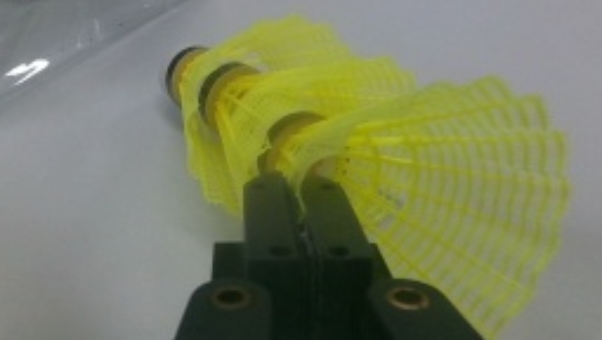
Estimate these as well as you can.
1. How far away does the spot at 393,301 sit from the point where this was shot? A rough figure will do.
~7 cm
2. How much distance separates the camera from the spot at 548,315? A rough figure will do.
~15 cm
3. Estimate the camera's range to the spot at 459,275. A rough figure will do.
~14 cm
